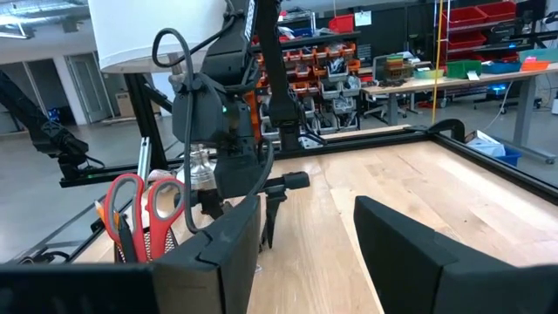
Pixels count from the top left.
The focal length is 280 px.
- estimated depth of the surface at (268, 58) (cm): 62.1
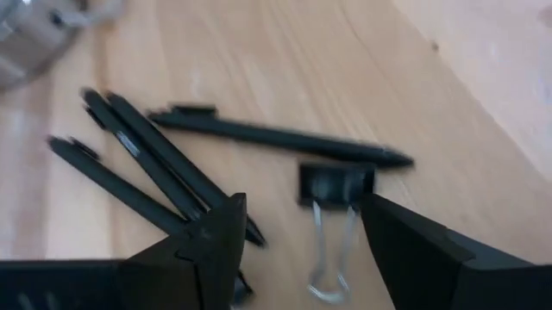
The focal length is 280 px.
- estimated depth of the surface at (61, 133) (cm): 18.6
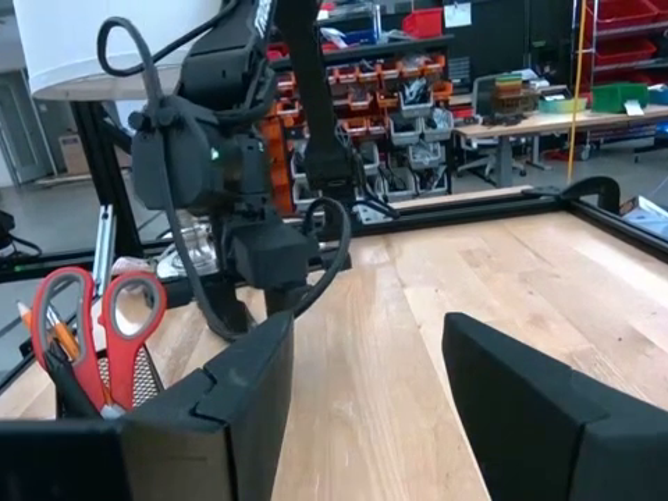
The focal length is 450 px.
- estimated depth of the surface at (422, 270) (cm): 58.0
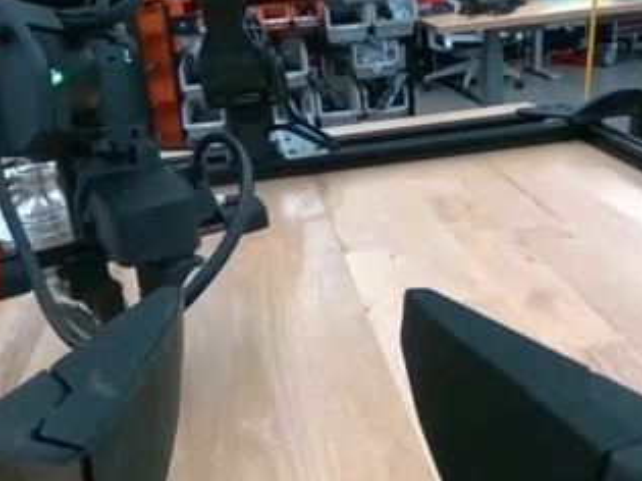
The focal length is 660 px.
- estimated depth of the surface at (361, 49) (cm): 222.8
